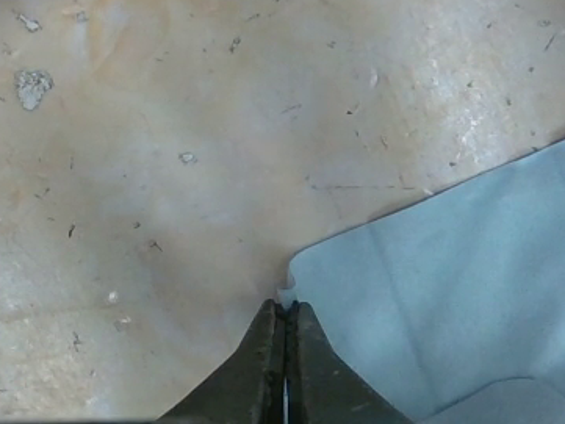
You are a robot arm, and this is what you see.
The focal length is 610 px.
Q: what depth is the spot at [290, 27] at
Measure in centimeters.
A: 14.4
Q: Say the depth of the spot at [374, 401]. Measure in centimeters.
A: 8.6
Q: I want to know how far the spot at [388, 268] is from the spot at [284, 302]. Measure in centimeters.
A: 2.7
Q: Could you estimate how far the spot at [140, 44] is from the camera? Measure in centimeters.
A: 14.3
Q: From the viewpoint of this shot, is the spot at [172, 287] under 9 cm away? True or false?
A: False.
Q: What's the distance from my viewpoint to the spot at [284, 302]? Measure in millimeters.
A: 150
